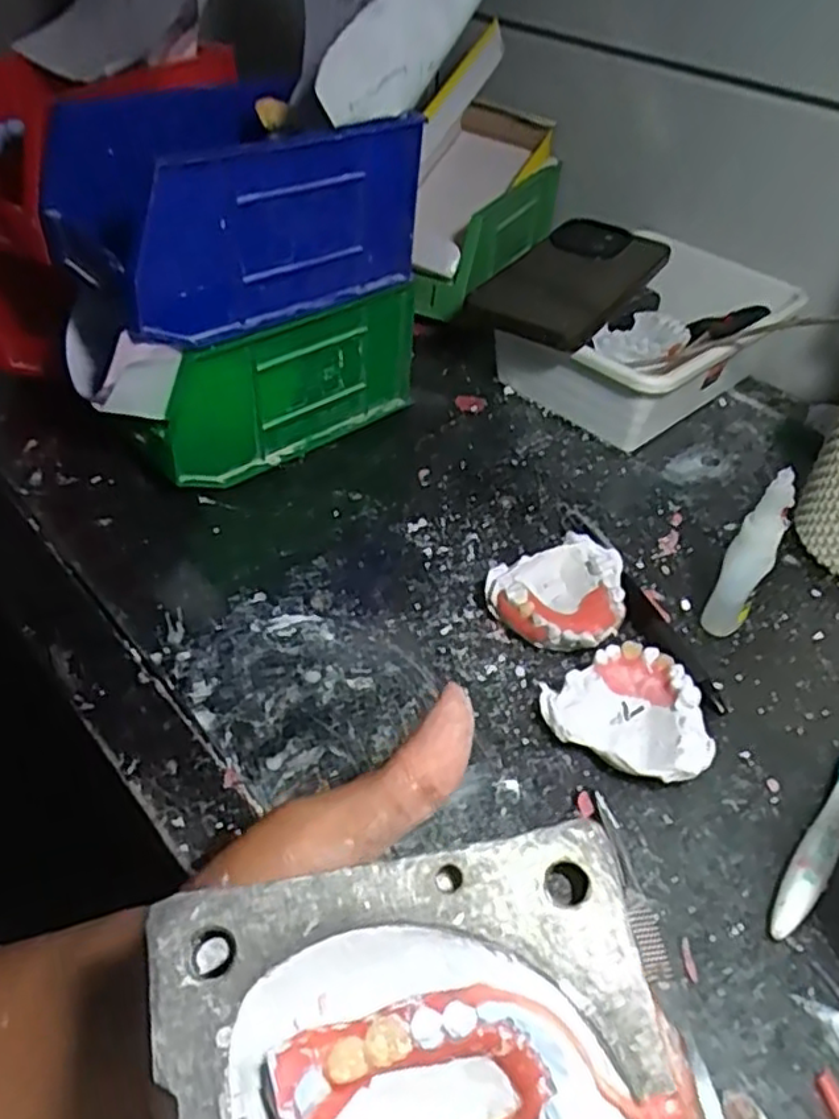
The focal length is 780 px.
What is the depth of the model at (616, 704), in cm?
32.9
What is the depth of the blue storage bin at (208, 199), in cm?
40.1
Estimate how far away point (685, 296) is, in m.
0.49
